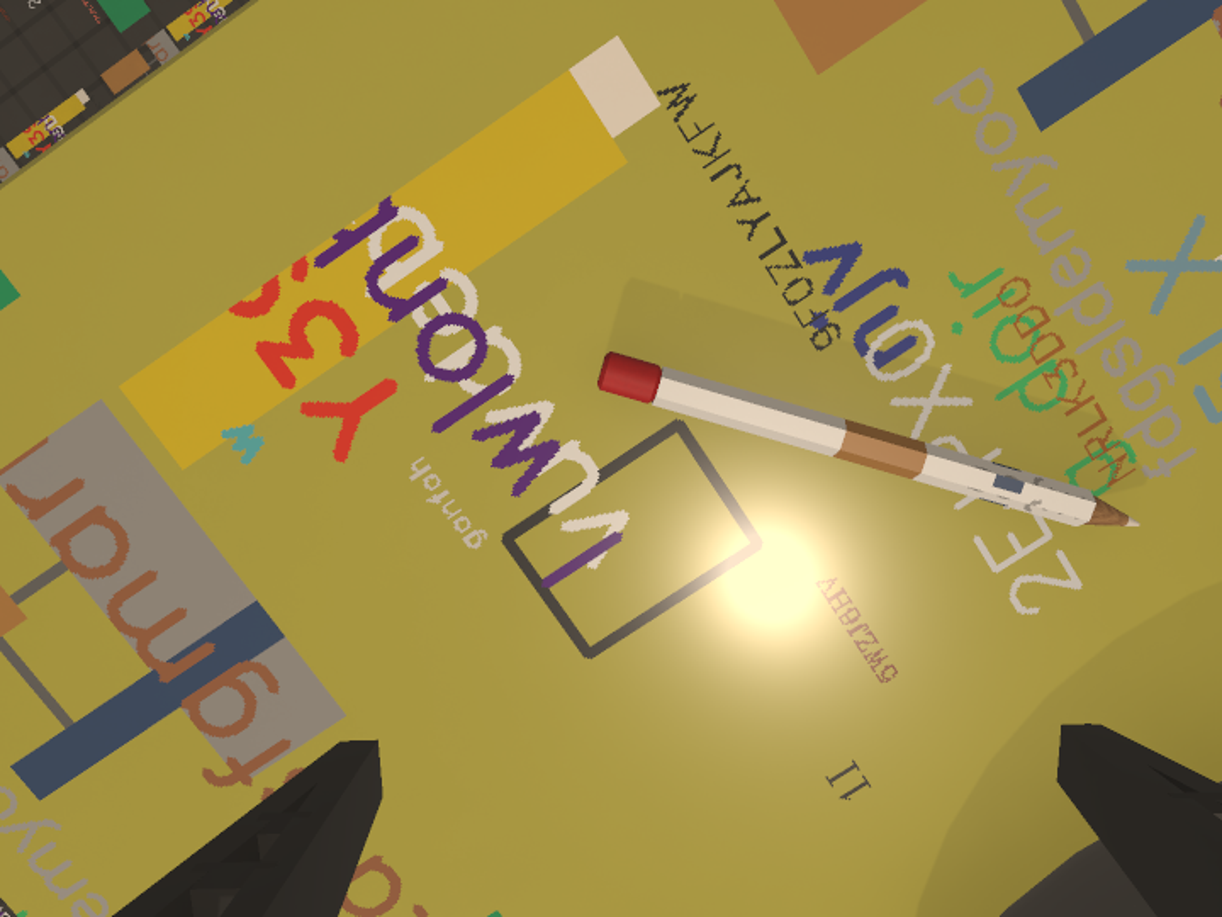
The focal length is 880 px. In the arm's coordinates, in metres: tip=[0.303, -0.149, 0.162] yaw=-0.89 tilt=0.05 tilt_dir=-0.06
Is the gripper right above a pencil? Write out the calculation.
Pencil: at (854, 442)
Where the gripper would land: (646, 514)
Offset right in the picture ≈ 0.049 m
Offset up in the picture ≈ 0.017 m
Picture right, in the arm's axes = (cos(yaw), sin(yaw)) = (cos(-0.89), sin(-0.89)) = (0.629, -0.777)
Picture up, in the arm's axes = (-sin(yaw), cos(yaw)) = (0.777, 0.629)
Move = offset right × picture right + offset up × picture up = 0.049 × (0.629, -0.777) + 0.017 × (0.777, 0.629) = (0.044, -0.027) m
Target = tip + move = (0.303, -0.149) + (0.044, -0.027) = (0.347, -0.176) m
Distance to move = √(0.044² + (-0.027)²) = 0.052 m
Lined up (within 0.02 m)? 0.052 ≥ 0.02, so no
